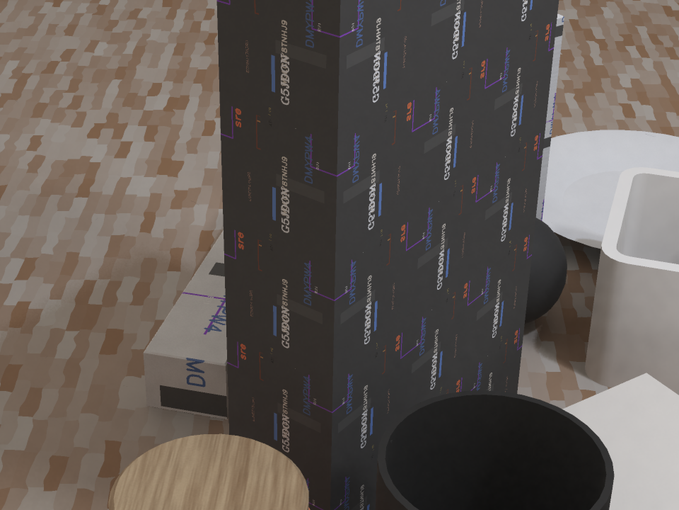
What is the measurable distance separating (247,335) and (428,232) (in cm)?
8.9

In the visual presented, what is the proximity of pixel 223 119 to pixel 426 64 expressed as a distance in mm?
83

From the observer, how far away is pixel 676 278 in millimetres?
697

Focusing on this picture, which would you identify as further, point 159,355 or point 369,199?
point 159,355

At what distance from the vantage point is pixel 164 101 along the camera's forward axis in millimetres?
1057

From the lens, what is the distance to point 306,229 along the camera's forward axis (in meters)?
0.527

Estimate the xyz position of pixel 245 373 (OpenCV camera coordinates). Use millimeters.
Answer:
(-41, 52, 587)

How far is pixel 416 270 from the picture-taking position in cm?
58.2

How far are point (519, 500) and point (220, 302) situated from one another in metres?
0.230

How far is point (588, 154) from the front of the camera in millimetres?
965

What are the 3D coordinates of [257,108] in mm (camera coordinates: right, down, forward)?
(-31, -56, 517)

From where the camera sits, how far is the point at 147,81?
108.9 centimetres

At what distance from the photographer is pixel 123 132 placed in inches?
39.68

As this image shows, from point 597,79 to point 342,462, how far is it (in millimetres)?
613

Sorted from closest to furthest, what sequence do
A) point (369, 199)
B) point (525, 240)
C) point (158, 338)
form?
1. point (369, 199)
2. point (525, 240)
3. point (158, 338)

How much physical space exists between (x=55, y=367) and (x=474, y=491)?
10.82 inches

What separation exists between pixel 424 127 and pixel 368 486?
0.563 feet

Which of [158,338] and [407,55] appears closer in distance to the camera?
[407,55]

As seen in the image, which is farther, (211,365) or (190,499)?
(211,365)

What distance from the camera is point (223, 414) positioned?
0.708 metres

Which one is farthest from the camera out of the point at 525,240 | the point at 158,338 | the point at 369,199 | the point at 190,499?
the point at 158,338

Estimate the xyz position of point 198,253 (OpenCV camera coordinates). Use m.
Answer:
(-0.090, -0.001, 0.857)

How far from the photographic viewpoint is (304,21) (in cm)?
48.5
